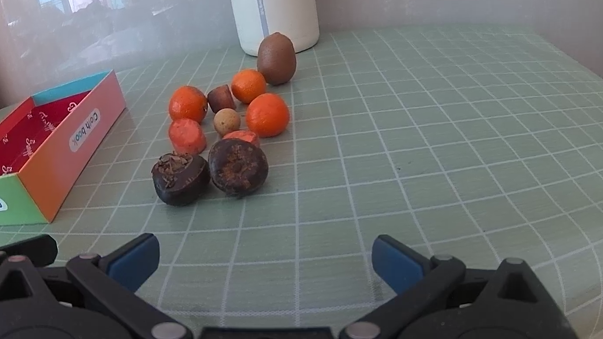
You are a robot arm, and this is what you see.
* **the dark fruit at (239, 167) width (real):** 42 millimeters
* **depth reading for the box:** 211 millimeters
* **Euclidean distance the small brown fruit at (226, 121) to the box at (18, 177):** 193 millimeters
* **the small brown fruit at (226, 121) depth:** 298 millimeters
